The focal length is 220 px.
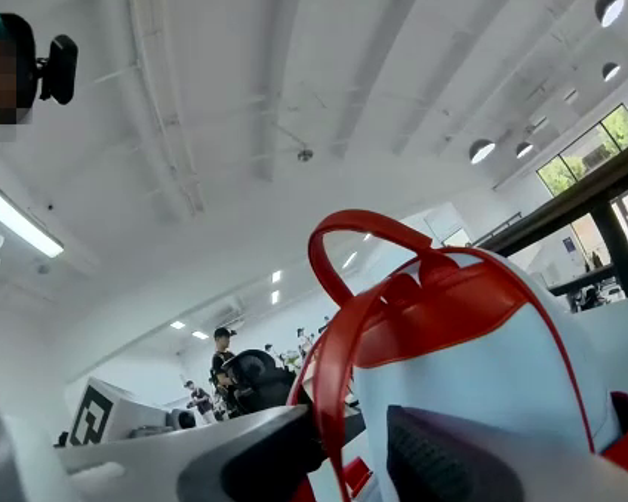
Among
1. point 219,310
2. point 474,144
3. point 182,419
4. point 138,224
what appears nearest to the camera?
point 182,419

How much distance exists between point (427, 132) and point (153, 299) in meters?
6.127

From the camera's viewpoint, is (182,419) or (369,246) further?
(369,246)

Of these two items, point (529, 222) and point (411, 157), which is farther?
point (411, 157)

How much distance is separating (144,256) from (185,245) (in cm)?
64.6

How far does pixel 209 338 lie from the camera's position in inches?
272.33

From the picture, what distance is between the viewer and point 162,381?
201.15 inches

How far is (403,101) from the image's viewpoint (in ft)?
12.573

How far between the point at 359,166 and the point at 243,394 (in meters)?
4.600

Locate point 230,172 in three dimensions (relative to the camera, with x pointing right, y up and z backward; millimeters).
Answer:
(-1278, 1217, -3416)

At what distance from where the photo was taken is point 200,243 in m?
3.280

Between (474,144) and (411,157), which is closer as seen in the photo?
(474,144)

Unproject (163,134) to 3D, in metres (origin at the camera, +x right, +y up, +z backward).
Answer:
(-1.548, 1.246, -2.092)

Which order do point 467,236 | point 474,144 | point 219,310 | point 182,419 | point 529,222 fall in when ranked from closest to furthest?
point 182,419
point 529,222
point 474,144
point 467,236
point 219,310

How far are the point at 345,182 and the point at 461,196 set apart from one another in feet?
11.929

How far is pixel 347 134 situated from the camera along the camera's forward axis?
4.031 metres

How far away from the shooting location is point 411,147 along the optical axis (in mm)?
4922

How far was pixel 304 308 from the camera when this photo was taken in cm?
744.0

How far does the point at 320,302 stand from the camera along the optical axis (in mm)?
7582

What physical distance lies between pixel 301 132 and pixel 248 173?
3.518ft

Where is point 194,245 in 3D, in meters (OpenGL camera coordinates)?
(-1.769, 0.131, -3.246)

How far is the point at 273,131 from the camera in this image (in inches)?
121.65

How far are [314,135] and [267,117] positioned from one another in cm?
102.6
